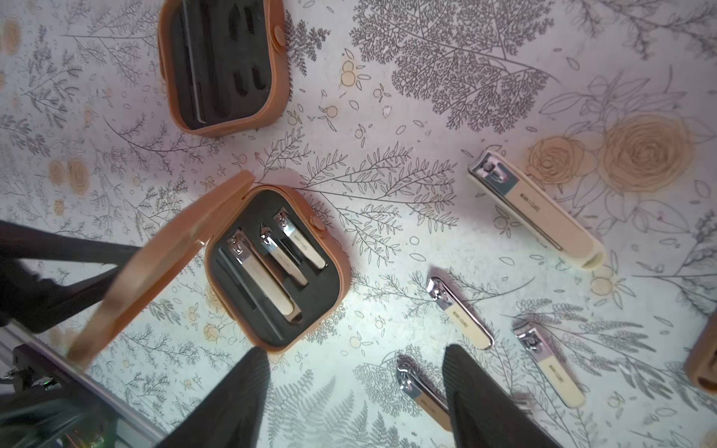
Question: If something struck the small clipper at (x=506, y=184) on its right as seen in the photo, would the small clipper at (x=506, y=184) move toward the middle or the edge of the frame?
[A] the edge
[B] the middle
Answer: [B]

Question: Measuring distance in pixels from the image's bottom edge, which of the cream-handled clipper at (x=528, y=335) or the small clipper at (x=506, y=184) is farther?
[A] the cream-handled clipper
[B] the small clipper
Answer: [B]

